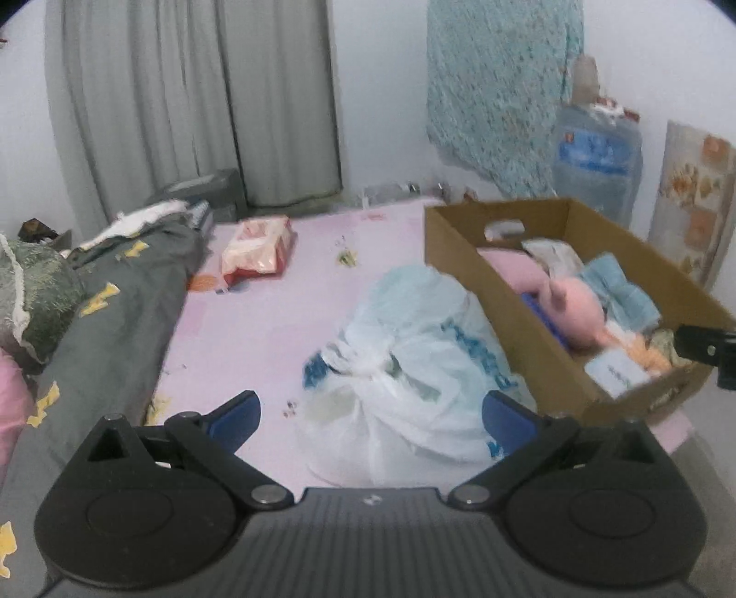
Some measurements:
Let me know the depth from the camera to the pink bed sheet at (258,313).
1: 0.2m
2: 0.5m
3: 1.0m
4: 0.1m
2

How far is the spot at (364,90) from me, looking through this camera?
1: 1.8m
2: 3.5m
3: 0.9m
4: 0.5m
1

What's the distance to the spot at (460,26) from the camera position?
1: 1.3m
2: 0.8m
1

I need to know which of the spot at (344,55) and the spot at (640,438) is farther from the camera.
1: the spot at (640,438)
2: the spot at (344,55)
2

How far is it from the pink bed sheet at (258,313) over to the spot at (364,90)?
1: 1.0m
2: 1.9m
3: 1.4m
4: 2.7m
2

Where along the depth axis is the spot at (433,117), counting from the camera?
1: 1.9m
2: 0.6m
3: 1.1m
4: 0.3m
1

